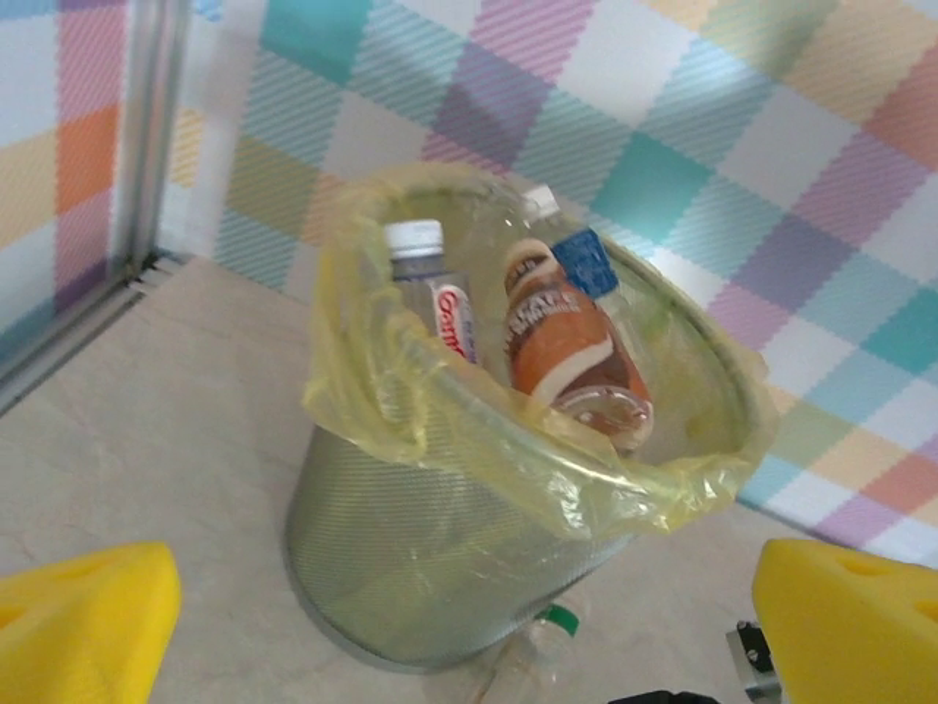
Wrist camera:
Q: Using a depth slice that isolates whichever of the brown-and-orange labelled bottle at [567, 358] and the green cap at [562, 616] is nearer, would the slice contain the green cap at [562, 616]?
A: no
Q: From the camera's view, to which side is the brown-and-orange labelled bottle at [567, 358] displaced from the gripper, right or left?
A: right
